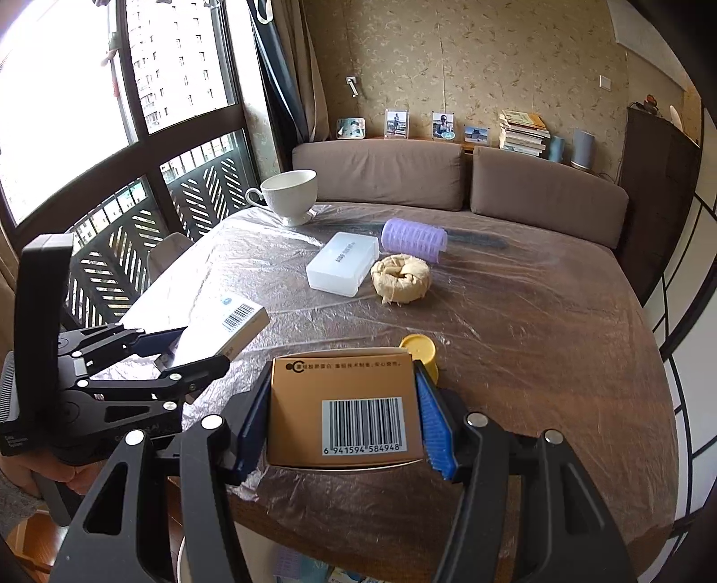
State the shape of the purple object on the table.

Cylindrical

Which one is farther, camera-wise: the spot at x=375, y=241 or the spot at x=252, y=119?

The spot at x=252, y=119.

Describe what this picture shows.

A black gripper holds a brown box with a barcode over a plastic-covered table with a white cup and other small items, while a second gripper on the left holds a white box, in a room with windows and cushioned seating.

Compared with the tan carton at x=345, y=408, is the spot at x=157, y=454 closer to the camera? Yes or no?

Yes.

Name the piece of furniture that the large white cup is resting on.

The table

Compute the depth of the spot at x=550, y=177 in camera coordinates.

~0.939 meters.

